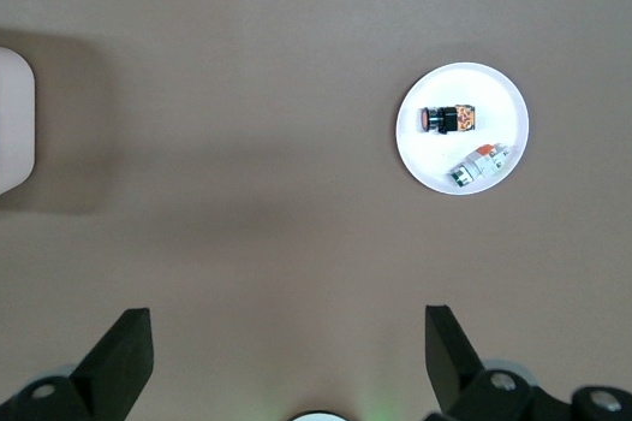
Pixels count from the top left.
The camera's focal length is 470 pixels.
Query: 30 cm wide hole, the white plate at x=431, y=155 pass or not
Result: yep
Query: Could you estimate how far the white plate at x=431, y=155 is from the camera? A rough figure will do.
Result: 26 in
